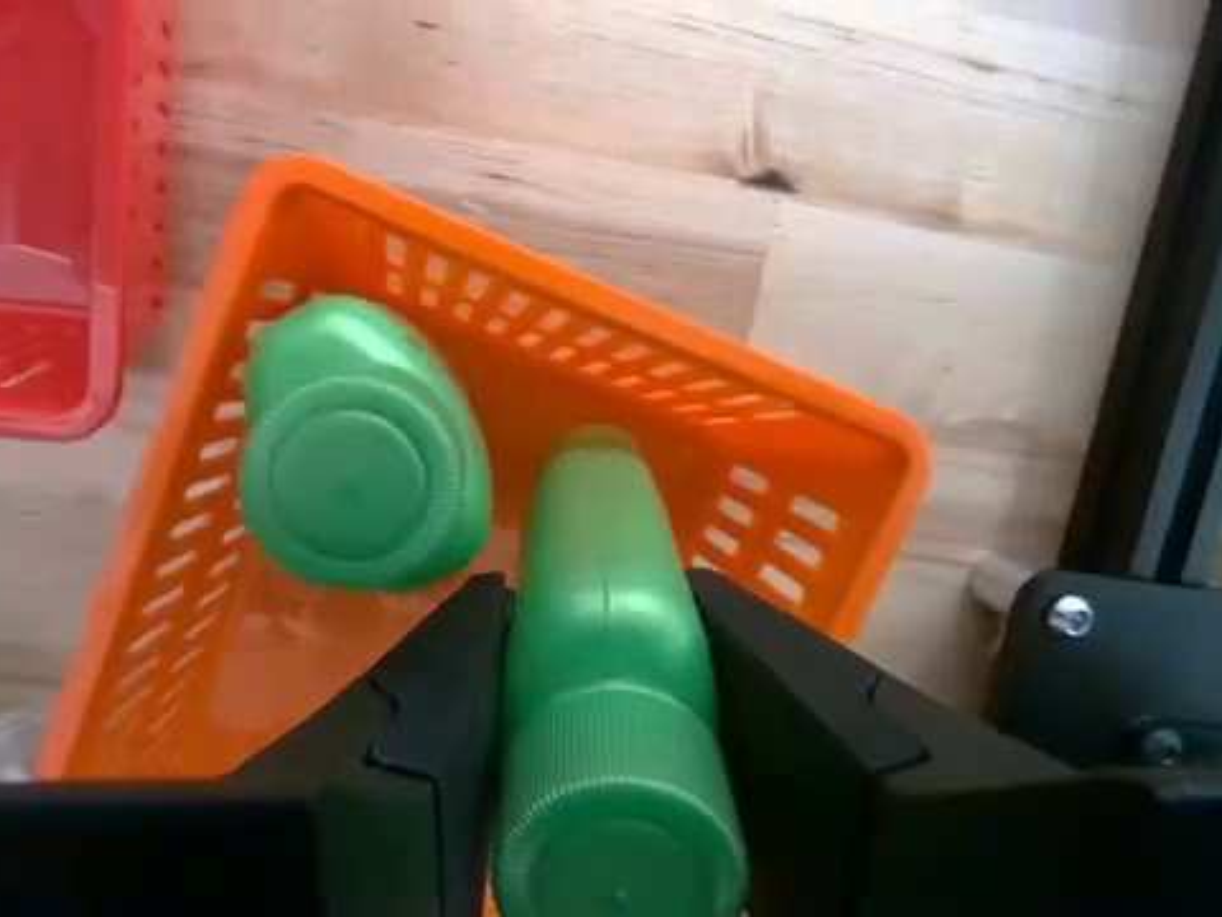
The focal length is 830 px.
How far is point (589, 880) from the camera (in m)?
0.07
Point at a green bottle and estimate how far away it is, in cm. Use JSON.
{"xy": [619, 829], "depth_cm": 6.5}
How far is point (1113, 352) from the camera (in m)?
0.19
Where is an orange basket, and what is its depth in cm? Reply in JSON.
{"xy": [222, 648], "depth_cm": 17.9}
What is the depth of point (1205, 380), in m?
0.18
